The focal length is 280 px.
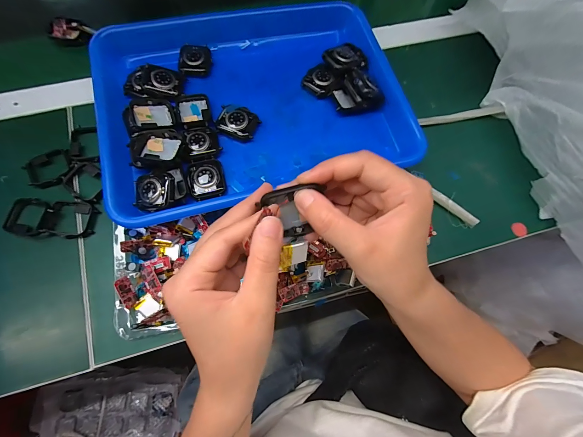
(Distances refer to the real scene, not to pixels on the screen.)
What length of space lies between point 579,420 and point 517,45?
37.6 cm

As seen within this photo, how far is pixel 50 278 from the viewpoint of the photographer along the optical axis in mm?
268

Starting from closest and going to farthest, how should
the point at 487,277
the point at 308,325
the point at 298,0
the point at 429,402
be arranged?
the point at 429,402
the point at 308,325
the point at 487,277
the point at 298,0

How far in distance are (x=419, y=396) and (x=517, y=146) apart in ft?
1.016

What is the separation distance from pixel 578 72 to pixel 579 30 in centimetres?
3.8

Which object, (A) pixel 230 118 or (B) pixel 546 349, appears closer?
(A) pixel 230 118

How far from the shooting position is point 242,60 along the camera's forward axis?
1.154 feet

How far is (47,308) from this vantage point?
25.6cm

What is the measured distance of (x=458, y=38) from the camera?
383 mm

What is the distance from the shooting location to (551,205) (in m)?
0.317

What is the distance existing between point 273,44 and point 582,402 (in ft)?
1.577

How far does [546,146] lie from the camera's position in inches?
12.28

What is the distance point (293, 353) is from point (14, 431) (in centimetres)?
126.5

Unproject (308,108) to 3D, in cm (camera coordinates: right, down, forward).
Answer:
(1.9, -12.7, 32.6)

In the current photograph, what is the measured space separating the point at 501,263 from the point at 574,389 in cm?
43.5

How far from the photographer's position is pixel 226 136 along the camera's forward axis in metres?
0.303

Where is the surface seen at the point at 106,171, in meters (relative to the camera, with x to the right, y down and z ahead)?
(-0.179, -0.045, 0.259)

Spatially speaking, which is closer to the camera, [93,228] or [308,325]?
[93,228]

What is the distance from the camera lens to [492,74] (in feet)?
1.219

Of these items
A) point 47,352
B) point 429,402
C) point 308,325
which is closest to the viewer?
point 47,352

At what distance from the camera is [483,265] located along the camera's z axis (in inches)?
25.31

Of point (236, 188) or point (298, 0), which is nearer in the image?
point (236, 188)

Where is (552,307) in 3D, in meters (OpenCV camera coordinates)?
(0.526, 0.181, 0.582)
